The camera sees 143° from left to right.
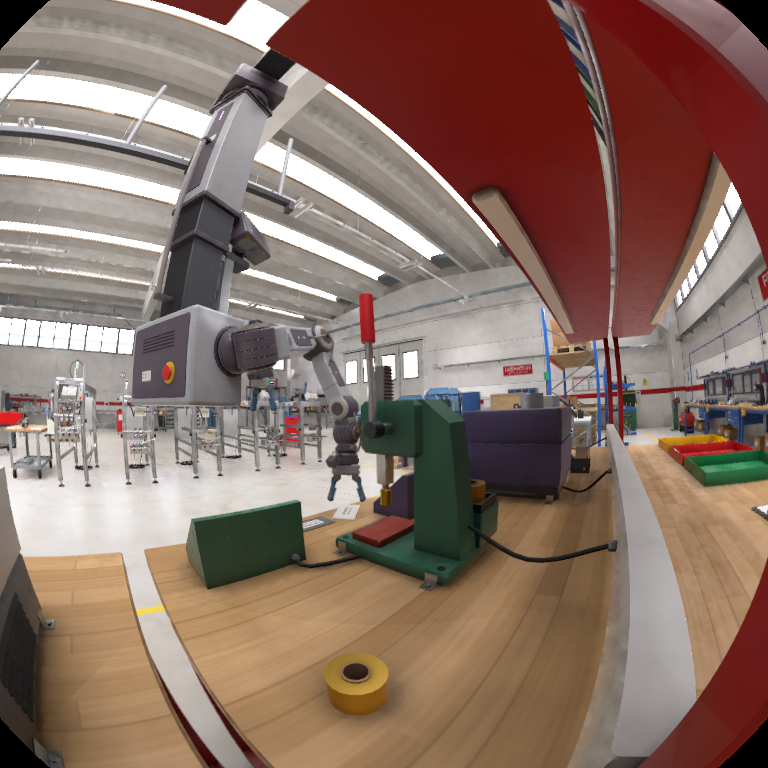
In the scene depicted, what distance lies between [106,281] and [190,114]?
11094 millimetres

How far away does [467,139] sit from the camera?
1.056ft

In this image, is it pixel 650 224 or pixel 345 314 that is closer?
pixel 650 224

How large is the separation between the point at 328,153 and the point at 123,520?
8974 millimetres

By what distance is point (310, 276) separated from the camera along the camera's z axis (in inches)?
571.96

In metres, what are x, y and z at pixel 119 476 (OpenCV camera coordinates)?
(-4.536, 1.586, 3.712)

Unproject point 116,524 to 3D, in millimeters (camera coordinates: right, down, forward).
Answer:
(-2685, 1410, 2014)

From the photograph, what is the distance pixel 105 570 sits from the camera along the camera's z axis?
0.301 metres

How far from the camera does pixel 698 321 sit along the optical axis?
4.934m

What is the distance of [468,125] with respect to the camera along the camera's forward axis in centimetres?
29.5

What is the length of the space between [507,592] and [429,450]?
10.54 inches

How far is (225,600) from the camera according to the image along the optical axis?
0.331 m

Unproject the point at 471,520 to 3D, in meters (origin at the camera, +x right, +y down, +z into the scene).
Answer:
(0.154, 0.240, 0.489)

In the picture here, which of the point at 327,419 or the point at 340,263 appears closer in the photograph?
the point at 340,263

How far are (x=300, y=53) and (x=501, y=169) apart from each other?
338 millimetres

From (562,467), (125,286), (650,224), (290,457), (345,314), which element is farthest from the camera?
(345,314)

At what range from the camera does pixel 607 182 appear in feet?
18.583

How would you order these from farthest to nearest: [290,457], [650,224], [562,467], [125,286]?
1. [125,286]
2. [290,457]
3. [562,467]
4. [650,224]

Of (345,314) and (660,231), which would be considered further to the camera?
(345,314)

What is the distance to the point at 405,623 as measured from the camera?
1.033 ft

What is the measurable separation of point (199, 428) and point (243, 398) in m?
4.156

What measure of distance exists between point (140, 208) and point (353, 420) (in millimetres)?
12203

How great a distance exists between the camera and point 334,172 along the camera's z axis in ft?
22.734
